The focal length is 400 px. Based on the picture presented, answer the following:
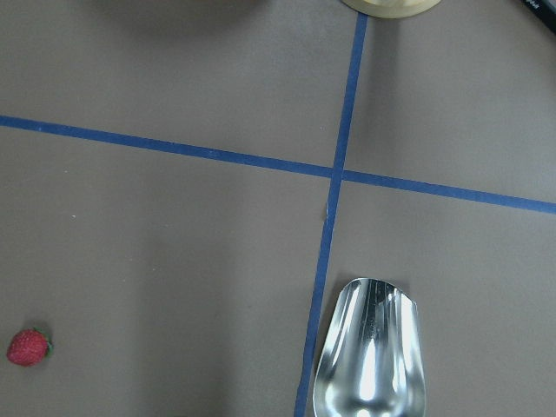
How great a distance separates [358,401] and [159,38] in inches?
15.31

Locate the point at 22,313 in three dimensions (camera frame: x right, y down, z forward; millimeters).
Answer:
(-244, 101, 380)

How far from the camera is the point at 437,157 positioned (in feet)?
1.29

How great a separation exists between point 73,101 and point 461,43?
38.3cm

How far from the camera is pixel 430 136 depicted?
392 mm

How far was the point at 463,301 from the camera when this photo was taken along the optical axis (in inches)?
15.31

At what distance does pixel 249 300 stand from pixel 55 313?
0.606 ft

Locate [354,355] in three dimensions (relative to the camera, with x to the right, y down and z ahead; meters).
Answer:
(0.069, 0.136, 0.368)

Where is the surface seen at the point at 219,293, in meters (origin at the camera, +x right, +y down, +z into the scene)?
(-0.057, 0.082, 0.384)

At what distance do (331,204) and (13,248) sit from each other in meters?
0.31

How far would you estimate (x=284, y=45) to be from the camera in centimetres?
39.1

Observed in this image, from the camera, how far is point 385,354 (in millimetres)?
368

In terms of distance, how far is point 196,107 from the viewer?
388 mm

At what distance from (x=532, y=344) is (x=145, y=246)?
1.266 feet

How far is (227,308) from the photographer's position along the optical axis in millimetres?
384

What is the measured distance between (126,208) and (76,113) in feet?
0.34

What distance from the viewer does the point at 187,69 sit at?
38.9 cm

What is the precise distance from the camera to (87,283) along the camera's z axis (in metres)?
0.38
